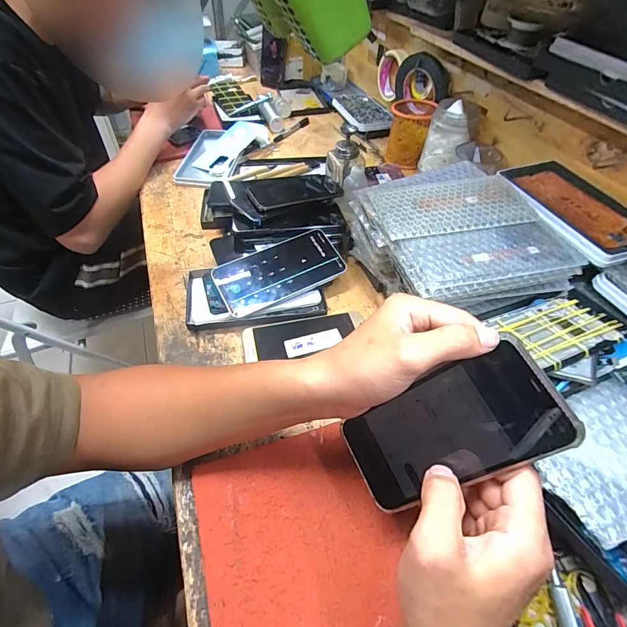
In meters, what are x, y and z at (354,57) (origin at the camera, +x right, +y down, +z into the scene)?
(0.098, -0.632, 0.881)

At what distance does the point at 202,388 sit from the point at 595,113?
1.578 feet

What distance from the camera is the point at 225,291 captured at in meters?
0.435

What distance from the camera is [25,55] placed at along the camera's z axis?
44.4cm

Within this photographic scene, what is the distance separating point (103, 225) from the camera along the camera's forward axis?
1.917 feet

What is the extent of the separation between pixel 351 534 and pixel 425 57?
2.334 ft

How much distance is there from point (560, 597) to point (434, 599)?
14.8 centimetres

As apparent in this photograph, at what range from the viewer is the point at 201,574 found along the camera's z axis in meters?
0.290

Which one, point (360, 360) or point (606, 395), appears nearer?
point (360, 360)

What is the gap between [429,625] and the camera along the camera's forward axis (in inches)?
8.11

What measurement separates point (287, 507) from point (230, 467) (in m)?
0.062

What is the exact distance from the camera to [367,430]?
0.993ft

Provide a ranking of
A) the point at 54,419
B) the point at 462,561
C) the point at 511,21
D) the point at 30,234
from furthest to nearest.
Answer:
the point at 30,234 > the point at 511,21 > the point at 54,419 > the point at 462,561

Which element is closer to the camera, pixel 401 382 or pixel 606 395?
pixel 401 382

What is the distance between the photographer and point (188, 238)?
54.3cm

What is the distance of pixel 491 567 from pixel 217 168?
0.661 meters

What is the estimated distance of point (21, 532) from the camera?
0.432 metres

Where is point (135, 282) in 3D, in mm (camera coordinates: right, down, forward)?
(-372, -66, 735)

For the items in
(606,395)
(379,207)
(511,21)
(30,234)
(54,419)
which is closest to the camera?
(54,419)

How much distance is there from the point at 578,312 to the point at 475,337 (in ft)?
0.704

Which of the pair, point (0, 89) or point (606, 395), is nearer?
point (606, 395)

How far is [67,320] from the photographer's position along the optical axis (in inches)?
29.80

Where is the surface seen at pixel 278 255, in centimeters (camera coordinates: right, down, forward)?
(-4.6, -7.6, 46.8)
